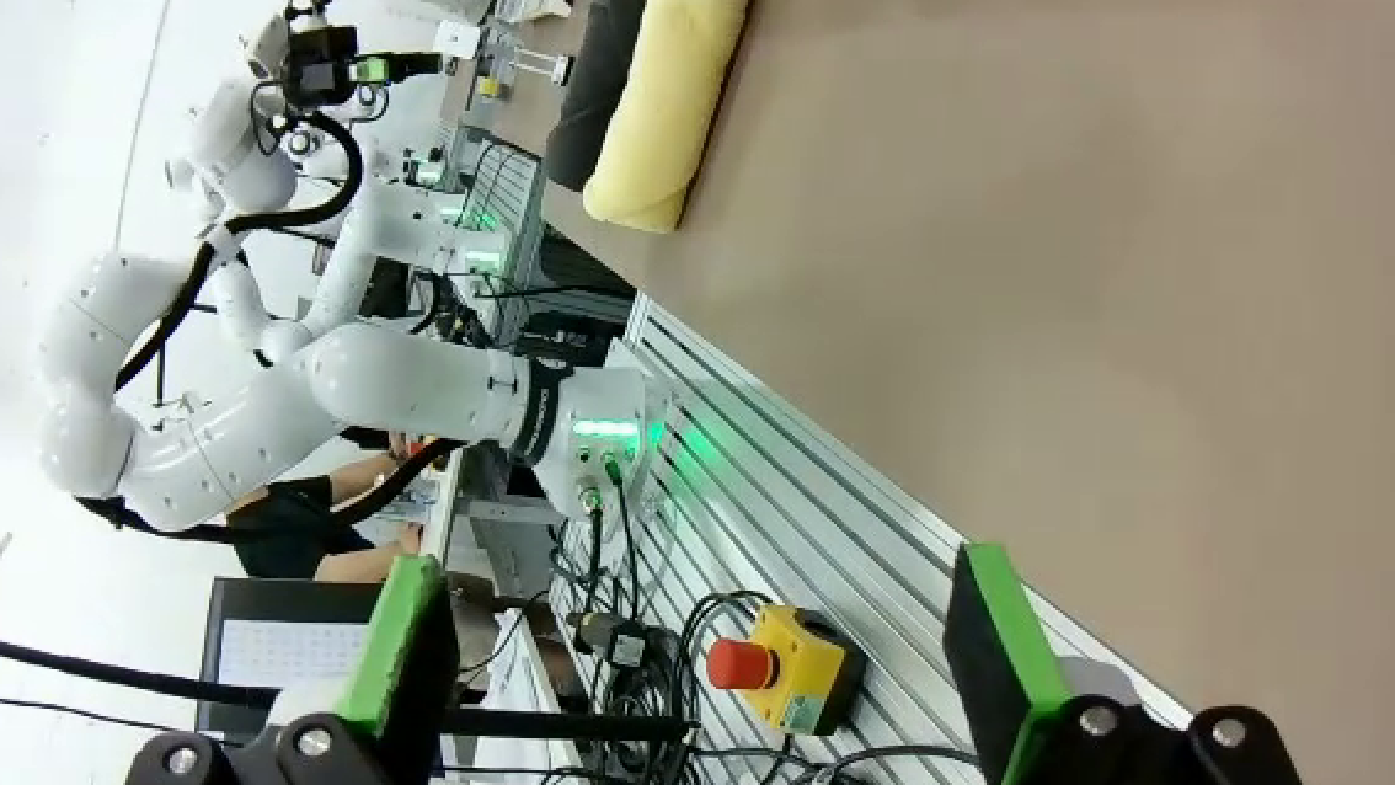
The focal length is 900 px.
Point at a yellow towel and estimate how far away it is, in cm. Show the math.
Location: (692, 20)
Edge pixels: (629, 85), (713, 113)
Size in the image = √((713 − 629)² + (113 − 85)²) = 89 px
Real size ≈ 6.8 cm
Distance from the camera = focal length × real size ÷ size in the image = 900 × 6.8 ÷ 89 = 68.8 cm
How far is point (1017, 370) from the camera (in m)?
0.36
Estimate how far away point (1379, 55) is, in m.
0.22
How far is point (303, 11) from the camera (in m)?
0.91
